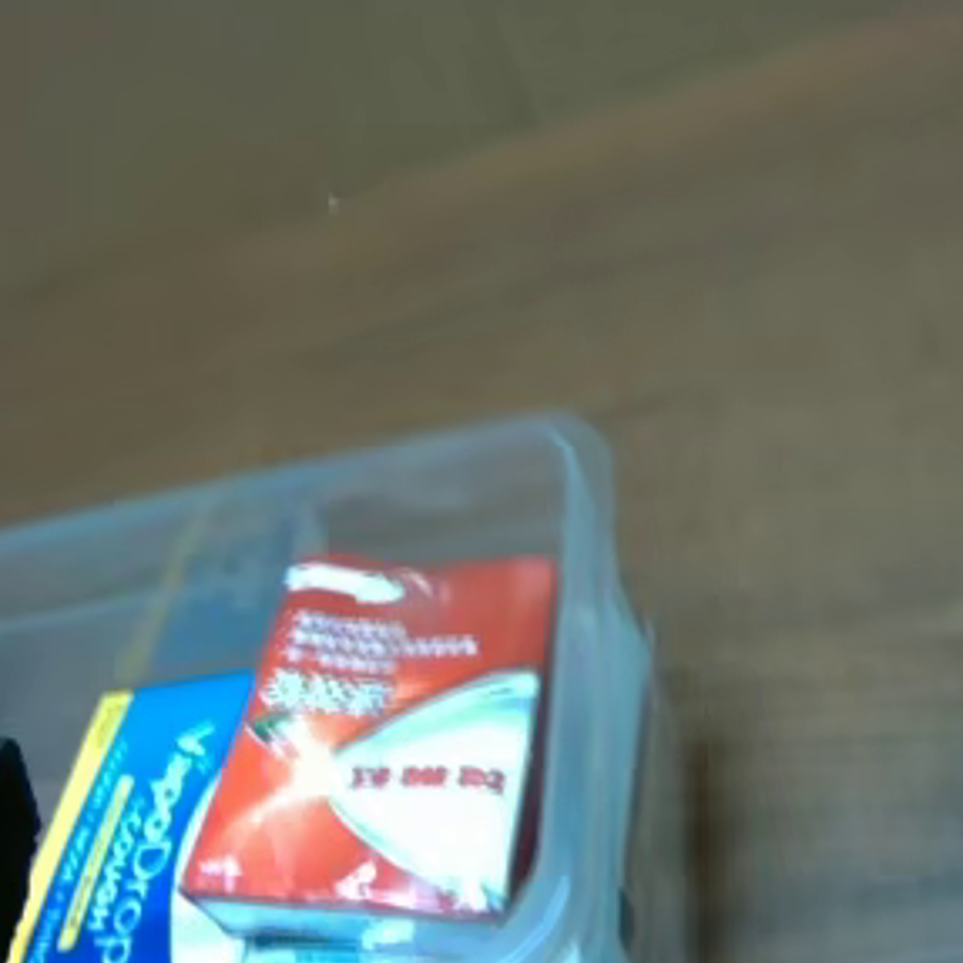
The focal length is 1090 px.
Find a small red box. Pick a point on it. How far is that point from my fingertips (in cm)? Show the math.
Where the fingertips would meet: at (531, 801), depth ~ 9.5 cm
Small red box: at (360, 827), depth ~ 22.8 cm
Forward = object depth - fingertip depth = 22.8 - 9.5 = 13.3 cm
Right of the fingertips ~ -3.6 cm
Down from the fingertips ~ 5.5 cm
Distance = sqrt(forward**2 + right**2 + down**2) = sqrt(13.3**2 + (-3.6)**2 + 5.5**2) = 14.8 cm
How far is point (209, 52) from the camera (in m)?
0.601
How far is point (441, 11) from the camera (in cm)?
58.0
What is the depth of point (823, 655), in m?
0.301
